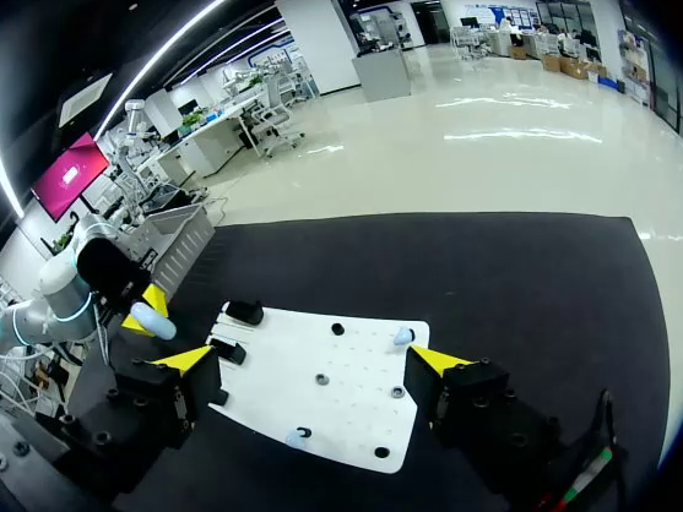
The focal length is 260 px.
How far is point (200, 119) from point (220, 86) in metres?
2.117

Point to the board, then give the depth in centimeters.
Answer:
(335, 385), 24.4 centimeters

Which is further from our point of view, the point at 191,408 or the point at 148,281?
the point at 148,281

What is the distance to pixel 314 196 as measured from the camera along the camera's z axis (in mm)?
2012

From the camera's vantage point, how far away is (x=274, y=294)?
0.361 meters

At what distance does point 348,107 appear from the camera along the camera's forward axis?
3522 mm

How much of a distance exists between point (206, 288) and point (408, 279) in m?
0.346

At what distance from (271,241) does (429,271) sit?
0.909 feet

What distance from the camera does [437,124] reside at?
224.2 centimetres

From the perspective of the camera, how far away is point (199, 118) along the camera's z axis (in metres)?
3.568

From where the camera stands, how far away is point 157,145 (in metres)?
2.783

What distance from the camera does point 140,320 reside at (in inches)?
7.90

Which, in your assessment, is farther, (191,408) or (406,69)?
(406,69)

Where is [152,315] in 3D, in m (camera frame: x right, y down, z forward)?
(-0.190, 0.060, 0.207)

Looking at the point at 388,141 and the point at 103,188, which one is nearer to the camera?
the point at 388,141

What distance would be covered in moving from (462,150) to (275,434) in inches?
84.62

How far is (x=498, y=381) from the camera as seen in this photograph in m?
0.064

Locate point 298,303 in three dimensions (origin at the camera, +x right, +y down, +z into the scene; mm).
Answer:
(-56, 63, 337)
